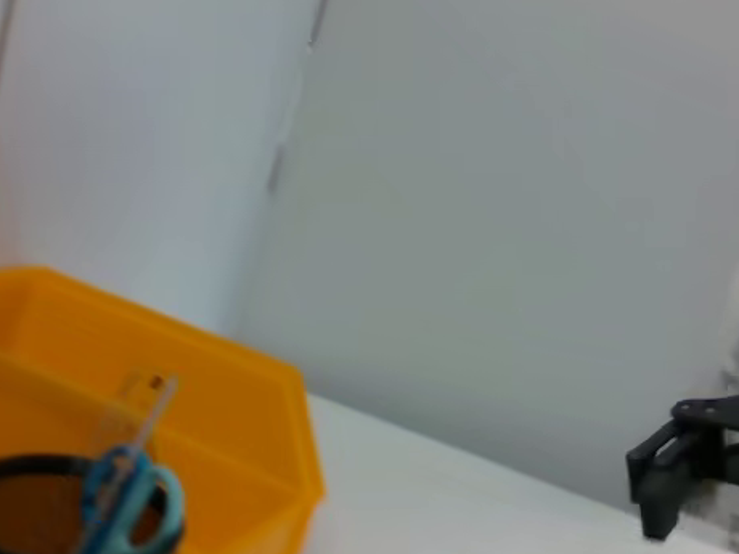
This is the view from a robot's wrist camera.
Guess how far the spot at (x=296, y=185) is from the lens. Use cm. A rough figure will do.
86 cm

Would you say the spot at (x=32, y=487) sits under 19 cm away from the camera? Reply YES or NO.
NO

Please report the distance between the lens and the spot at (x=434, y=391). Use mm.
856 mm

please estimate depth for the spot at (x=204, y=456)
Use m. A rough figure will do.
0.52 m

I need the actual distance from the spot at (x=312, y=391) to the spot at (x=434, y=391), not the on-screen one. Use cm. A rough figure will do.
11 cm

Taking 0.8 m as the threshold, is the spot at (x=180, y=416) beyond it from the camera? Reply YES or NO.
NO

